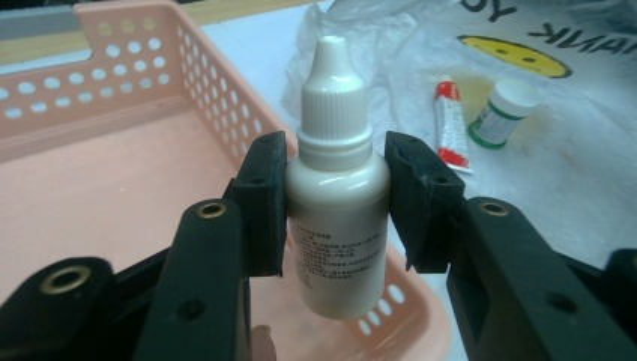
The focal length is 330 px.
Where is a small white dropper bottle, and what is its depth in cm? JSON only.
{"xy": [335, 181], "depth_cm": 9.4}
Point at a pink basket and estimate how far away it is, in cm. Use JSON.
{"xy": [113, 187], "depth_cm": 23.0}
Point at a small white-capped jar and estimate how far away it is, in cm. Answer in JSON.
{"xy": [502, 113], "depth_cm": 29.2}
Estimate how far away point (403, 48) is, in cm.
40.3
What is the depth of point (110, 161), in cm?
24.3
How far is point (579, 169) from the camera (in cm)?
31.8
